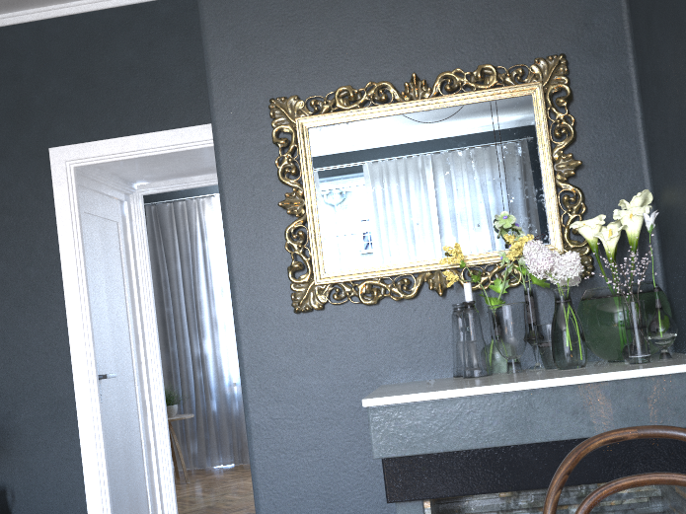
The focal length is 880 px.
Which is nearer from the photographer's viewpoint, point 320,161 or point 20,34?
point 320,161

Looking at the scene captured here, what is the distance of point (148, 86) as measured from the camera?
4.46m

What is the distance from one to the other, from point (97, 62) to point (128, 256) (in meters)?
1.24

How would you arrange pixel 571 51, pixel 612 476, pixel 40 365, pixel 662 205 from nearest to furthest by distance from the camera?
1. pixel 612 476
2. pixel 662 205
3. pixel 571 51
4. pixel 40 365

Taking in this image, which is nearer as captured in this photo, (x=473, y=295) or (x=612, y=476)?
(x=612, y=476)

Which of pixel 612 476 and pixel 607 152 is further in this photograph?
pixel 607 152

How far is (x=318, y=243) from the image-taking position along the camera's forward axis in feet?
10.1

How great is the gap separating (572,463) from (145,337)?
13.3 feet

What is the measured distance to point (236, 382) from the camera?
8897 mm

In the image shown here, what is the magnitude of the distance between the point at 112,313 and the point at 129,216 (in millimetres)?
695

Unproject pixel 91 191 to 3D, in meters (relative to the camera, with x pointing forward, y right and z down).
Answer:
(4.85, -1.38, -0.36)

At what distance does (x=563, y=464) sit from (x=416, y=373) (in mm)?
1456

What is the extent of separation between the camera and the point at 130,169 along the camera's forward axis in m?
4.94

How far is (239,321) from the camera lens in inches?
124

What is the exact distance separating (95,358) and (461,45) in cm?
245

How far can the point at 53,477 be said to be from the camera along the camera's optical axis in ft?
14.3

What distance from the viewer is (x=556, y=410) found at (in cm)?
238

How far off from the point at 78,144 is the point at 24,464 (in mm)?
1636

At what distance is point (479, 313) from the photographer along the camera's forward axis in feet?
9.92

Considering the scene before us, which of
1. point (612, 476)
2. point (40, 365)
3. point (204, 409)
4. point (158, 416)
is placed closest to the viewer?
point (612, 476)

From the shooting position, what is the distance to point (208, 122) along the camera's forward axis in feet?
14.4

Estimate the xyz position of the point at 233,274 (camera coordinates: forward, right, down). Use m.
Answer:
(3.15, -0.39, 0.06)

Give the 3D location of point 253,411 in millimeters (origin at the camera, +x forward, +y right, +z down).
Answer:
(3105, -321, 554)
